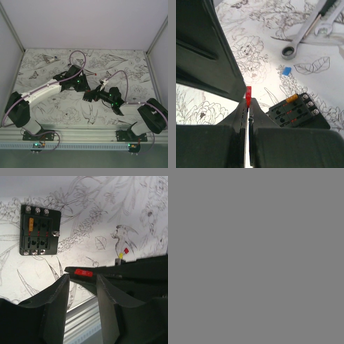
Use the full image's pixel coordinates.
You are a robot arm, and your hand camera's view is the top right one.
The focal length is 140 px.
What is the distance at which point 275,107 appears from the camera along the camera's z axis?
0.238m

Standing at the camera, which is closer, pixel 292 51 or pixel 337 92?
pixel 337 92

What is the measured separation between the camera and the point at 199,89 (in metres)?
0.091

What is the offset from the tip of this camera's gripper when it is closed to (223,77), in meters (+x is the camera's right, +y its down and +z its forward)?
(-0.010, -0.024, -0.050)

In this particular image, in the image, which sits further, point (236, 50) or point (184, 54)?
point (236, 50)

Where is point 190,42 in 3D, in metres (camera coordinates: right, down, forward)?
(-0.045, -0.027, 0.085)

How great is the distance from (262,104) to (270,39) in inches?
7.05

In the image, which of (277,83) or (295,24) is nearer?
(277,83)

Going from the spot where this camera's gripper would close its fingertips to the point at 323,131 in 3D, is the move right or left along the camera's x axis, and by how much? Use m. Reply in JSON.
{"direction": "right", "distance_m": 0.032}

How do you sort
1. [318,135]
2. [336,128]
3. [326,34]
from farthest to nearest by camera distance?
[326,34] > [336,128] > [318,135]

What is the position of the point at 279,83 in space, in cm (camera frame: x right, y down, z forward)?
(3.9, -0.1, 28.3)

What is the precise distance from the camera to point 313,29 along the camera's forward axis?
1.042 ft

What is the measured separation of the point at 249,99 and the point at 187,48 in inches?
2.66

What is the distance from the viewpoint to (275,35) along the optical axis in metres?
0.359

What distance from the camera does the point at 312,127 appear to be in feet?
0.709

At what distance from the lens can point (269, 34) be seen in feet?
1.212

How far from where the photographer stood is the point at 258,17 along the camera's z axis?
429 millimetres

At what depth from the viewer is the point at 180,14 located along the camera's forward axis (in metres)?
0.079

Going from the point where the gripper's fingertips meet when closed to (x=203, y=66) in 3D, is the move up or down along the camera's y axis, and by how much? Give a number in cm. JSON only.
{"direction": "up", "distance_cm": 3.1}

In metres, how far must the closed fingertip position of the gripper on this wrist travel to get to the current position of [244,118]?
0.059

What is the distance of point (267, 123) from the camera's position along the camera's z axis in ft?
0.268

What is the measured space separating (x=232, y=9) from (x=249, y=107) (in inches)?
20.69

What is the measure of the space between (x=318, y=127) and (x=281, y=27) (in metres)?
0.265

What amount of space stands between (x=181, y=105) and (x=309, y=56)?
1.143 feet

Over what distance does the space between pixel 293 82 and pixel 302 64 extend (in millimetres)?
43

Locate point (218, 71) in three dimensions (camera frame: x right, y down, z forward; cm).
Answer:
(-3.0, -0.9, 9.6)

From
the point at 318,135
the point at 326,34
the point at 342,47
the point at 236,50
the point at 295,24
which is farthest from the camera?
the point at 236,50
